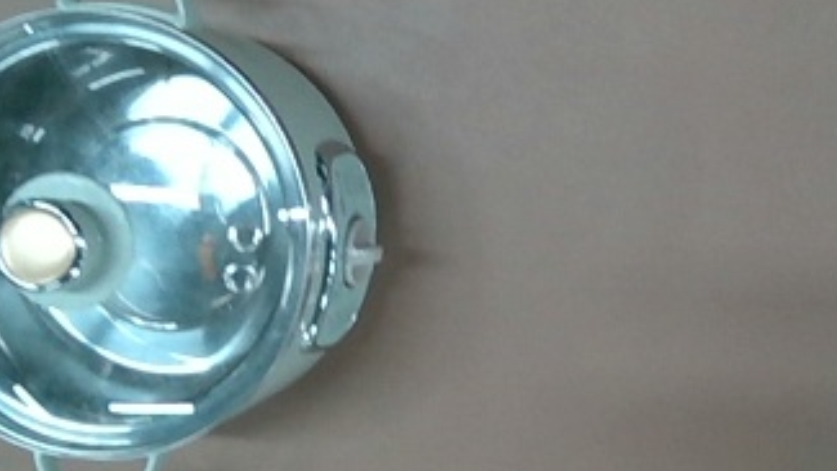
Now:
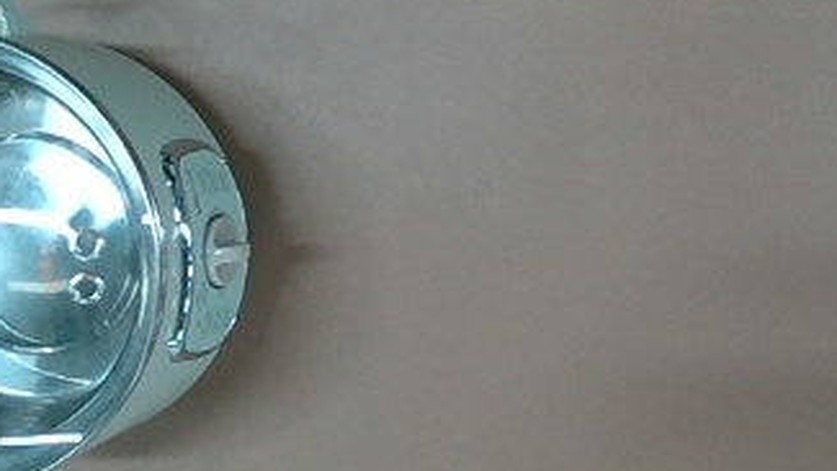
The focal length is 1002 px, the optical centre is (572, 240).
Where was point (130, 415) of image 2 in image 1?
[253, 400]
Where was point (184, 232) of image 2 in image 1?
[330, 231]
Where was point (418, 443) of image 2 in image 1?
[508, 453]
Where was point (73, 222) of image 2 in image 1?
[206, 207]
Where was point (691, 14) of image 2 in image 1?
[817, 68]
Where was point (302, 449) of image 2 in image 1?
[396, 446]
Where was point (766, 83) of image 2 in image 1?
out of view
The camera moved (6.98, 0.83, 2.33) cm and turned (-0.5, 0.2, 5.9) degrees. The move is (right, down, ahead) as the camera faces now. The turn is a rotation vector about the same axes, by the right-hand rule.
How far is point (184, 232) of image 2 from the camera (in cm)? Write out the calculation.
Match in image 1: (330, 231)
Lens distortion: small
With the camera's turn undone = (330, 231) rotated by (0.5, -0.2, -5.9) degrees = (326, 247)
Disparity in x = 326 − 184 = 142 px
Pixels from centre = 326 − 572 = -246 px
Depth = (focal length × move right − pixels from centre × move ahead) ÷ disparity = (1002 × 6.98 − (-246) × 2.33) ÷ 142 = (6993.96 − (-573.18)) ÷ 142 = 7567.14 ÷ 142 = 53.3 cm
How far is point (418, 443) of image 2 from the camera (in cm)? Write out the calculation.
Match in image 1: (508, 453)
Lens distortion: small
With the camera's turn undone = (508, 453) rotated by (0.5, -0.2, -5.9) degrees = (526, 450)
Disparity in x = 526 − 418 = 108 px
Pixels from centre = 526 − 572 = -46 px
Depth = (focal length × move right − pixels from centre × move ahead) ÷ disparity = (1002 × 6.98 − (-46) × 2.33) ÷ 108 = (6993.96 − (-107.18)) ÷ 108 = 7101.14 ÷ 108 = 65.8 cm
